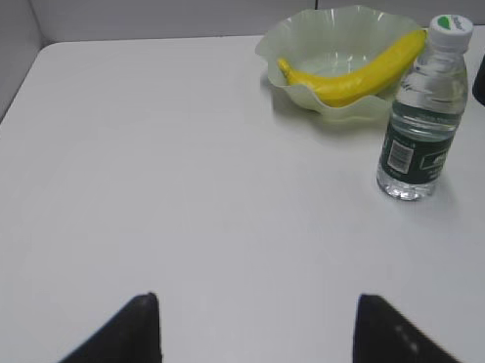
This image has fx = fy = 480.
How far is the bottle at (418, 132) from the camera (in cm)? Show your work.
Actual size ~ 17.1 cm
Endpoints: (395, 197), (461, 16)
Size in pixels = sqrt((461 - 395)**2 + (197 - 16)**2) = 193 px
Depth = focal length * actual size / size in pixels = 480 * 17.1 / 193 = 42.5 cm
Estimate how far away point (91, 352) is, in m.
0.09
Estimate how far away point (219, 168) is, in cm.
51.2
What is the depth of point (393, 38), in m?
0.61
